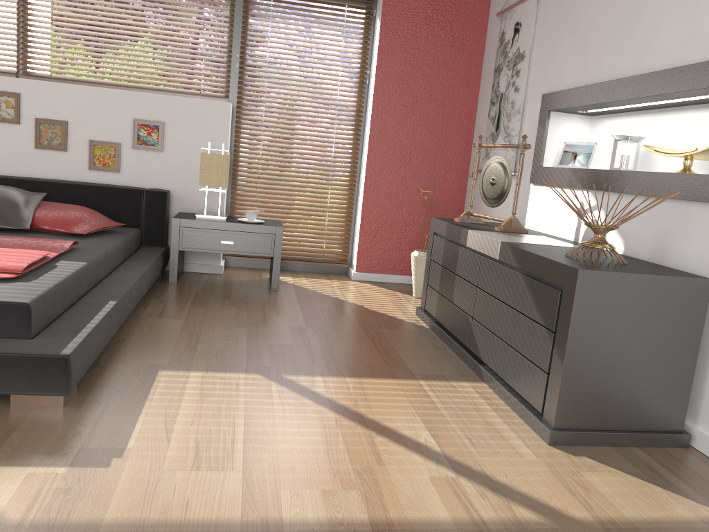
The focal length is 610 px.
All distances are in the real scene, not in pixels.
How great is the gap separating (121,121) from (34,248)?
5.08 feet

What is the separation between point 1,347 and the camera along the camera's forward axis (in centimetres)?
195

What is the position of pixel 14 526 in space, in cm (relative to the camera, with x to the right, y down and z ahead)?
(-76, 58, 137)

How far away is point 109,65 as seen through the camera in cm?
432

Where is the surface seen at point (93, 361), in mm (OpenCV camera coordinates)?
(-960, 350, 2256)

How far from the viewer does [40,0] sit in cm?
416

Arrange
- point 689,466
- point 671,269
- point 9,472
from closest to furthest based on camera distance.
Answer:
point 9,472
point 689,466
point 671,269

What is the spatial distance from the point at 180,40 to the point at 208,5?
34 cm

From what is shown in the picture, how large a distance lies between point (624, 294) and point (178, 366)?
5.54 feet

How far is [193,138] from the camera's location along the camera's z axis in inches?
166

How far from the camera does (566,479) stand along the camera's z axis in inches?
72.9

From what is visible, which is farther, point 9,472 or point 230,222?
point 230,222

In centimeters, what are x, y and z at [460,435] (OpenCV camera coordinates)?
(36, 58, 209)

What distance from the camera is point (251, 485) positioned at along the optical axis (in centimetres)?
164

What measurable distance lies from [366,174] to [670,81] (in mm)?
2412

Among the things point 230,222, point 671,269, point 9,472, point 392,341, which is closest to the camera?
point 9,472

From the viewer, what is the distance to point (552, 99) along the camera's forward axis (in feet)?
11.2

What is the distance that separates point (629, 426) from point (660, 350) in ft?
0.94

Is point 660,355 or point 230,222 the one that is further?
point 230,222

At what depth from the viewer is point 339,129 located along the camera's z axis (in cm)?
464

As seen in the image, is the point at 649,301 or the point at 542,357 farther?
the point at 542,357

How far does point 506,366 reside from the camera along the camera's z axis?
2.49 metres

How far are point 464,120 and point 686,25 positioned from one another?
2257 millimetres
